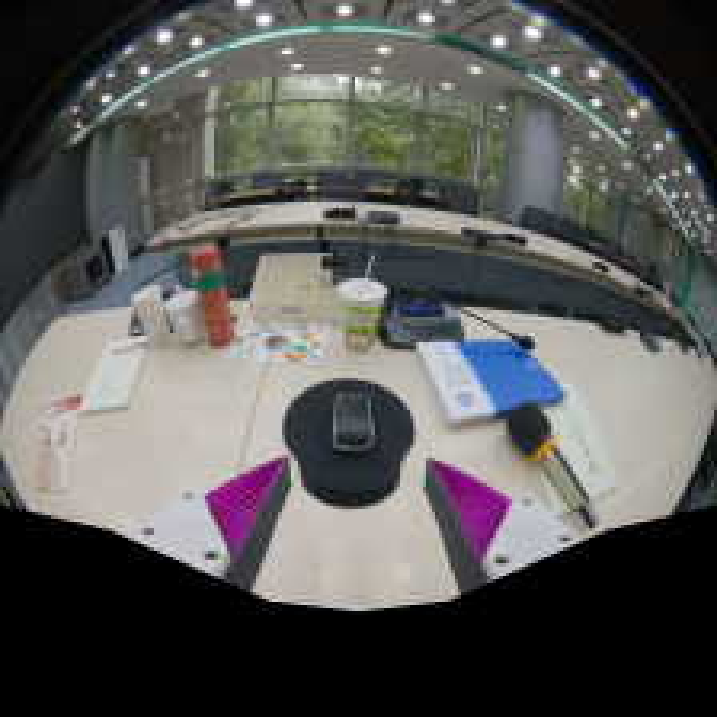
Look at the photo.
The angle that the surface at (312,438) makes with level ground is 2 degrees.
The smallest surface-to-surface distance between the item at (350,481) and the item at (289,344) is 7.2 cm.
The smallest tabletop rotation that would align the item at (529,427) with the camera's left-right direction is 51 degrees.
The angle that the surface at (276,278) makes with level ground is 29 degrees.
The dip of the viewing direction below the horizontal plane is 40 degrees.
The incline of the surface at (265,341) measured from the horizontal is 2 degrees.
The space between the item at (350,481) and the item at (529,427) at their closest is 14.7 cm.
